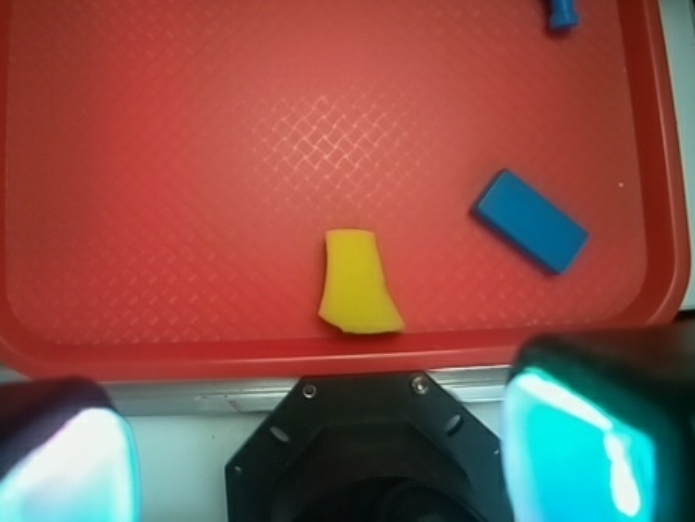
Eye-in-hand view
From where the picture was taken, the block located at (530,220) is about 306 mm away.
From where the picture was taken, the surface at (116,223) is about 300 mm away.
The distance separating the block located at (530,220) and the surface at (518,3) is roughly 138 mm.
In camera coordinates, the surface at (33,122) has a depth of 295 mm.
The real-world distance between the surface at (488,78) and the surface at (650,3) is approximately 114 mm.
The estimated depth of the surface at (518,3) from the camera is 314 mm.
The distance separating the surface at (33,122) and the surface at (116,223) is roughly 82 mm.
